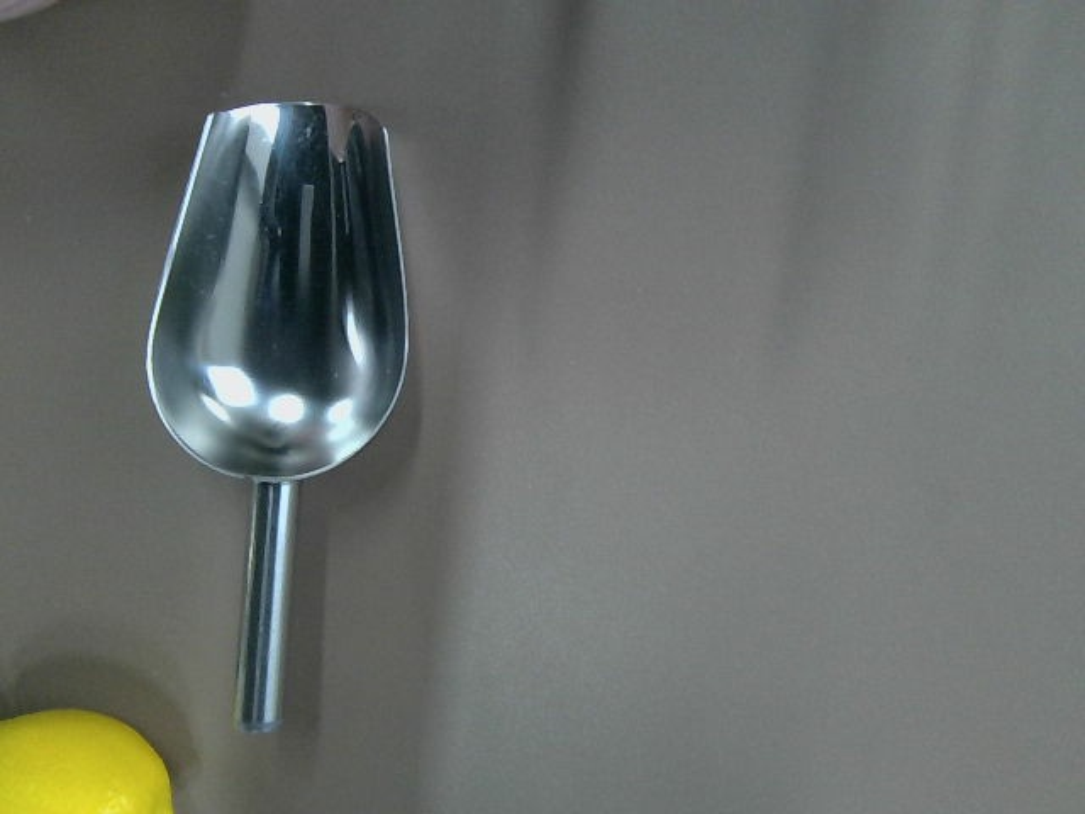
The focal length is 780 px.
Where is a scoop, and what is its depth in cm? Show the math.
Location: (278, 324)
Endpoints: (149, 389), (375, 434)
Span in the image = √((375 − 149)² + (434 − 389)²) = 230 px
True span ≈ 8.5 cm
Depth = focal length × true span / span in the image = 780 × 8.5 / 230 = 28.8 cm
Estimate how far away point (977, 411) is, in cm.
31.9
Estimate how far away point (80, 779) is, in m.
0.312
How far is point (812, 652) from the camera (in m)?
0.338
